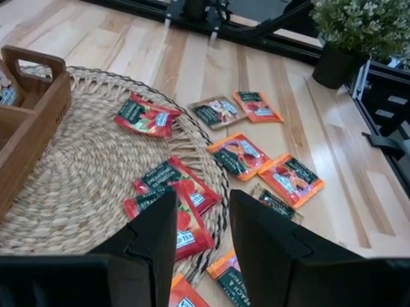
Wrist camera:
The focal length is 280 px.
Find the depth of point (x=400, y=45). 49.5 centimetres
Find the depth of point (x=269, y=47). 65.0 centimetres
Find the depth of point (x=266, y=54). 64.8 centimetres
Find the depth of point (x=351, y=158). 45.1 centimetres
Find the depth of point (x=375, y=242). 34.2 centimetres
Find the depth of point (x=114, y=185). 28.4 centimetres
